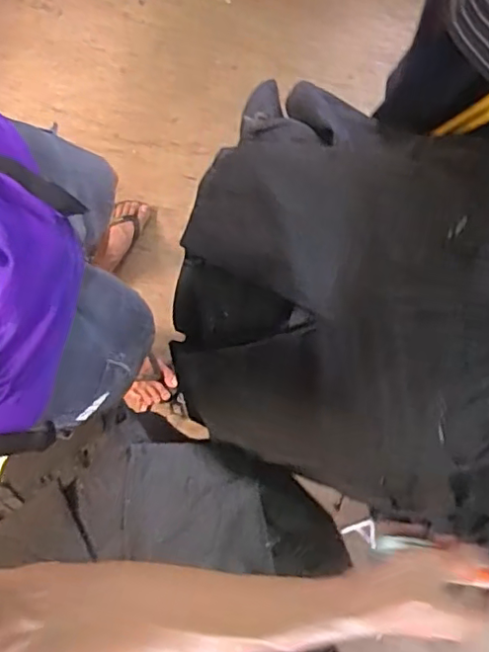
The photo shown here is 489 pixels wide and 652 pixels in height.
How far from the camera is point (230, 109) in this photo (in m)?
1.470

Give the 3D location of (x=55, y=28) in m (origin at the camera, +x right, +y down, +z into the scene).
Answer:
(-0.504, -0.801, 1.476)

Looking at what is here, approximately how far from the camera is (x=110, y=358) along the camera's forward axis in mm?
725

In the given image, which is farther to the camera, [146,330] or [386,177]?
[146,330]

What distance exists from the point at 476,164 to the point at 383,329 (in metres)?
0.247

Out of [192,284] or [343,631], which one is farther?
[192,284]

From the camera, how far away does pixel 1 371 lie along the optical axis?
0.495 m

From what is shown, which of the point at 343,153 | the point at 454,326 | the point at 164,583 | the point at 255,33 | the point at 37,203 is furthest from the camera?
the point at 255,33

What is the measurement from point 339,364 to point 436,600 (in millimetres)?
335

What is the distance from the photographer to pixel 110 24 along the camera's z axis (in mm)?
1468

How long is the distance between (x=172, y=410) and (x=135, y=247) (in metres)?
0.408

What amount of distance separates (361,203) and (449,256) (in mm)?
131

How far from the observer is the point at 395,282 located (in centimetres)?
69.7

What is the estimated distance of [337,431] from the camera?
2.597 ft

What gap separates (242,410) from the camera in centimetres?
85.3

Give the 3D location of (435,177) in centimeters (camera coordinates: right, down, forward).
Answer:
(24.4, -19.4, 72.0)

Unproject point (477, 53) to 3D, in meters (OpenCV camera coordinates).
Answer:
(0.266, -0.313, 0.628)

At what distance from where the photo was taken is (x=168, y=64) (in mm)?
1477

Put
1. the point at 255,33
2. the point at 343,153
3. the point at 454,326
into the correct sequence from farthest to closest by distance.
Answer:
the point at 255,33 → the point at 343,153 → the point at 454,326

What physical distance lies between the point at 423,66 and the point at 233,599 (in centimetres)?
68.5

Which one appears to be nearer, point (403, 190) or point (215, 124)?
point (403, 190)

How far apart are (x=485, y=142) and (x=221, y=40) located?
0.966m

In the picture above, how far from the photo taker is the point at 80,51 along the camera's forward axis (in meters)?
1.475
